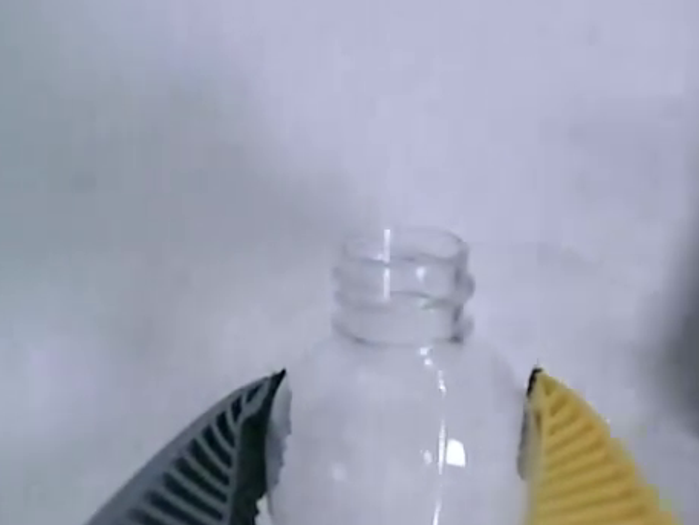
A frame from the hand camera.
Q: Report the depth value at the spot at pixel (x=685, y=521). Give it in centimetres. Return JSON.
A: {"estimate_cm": 16.7}
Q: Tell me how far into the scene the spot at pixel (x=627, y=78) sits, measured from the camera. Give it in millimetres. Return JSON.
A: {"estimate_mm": 170}
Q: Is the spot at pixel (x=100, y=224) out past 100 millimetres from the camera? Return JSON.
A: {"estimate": true}
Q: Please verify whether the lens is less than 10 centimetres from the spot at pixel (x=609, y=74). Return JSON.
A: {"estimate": false}
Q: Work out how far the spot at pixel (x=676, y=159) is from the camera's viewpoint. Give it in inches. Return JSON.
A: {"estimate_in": 6.7}
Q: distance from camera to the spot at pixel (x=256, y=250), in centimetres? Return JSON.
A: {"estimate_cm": 17.1}
